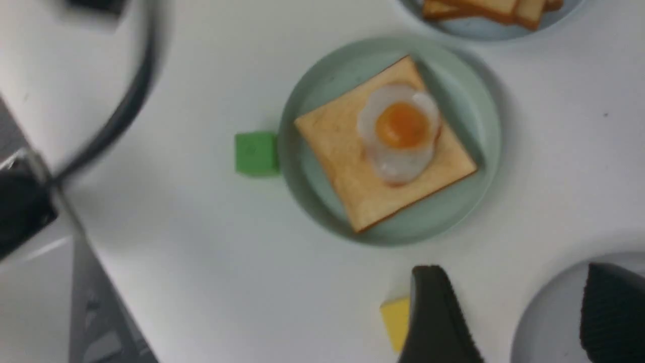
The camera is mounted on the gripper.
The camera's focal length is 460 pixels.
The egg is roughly 67 mm across.
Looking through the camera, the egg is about 373 mm away.
